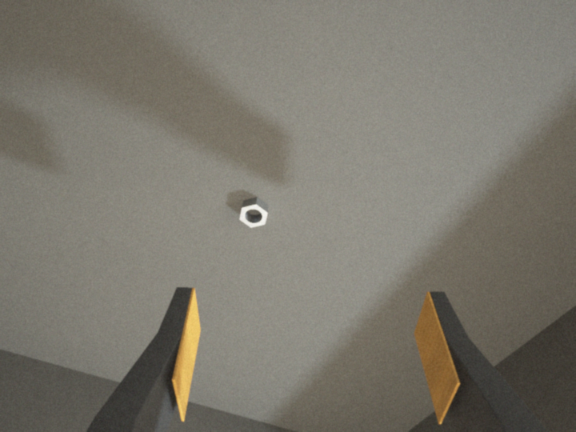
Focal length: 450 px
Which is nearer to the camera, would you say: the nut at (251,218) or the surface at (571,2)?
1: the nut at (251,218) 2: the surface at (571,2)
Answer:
2: the surface at (571,2)
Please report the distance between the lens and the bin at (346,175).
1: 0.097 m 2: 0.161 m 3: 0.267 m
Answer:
2: 0.161 m
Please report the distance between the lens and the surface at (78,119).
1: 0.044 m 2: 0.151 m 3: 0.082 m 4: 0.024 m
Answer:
2: 0.151 m
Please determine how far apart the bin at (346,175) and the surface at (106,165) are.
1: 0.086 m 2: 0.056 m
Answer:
1: 0.086 m
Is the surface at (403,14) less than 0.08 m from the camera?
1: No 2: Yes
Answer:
1: No
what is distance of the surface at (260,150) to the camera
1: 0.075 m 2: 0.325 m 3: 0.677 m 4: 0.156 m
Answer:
4: 0.156 m
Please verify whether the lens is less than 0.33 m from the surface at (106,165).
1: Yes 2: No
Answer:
1: Yes
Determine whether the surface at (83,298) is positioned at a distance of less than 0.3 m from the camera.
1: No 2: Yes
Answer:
2: Yes
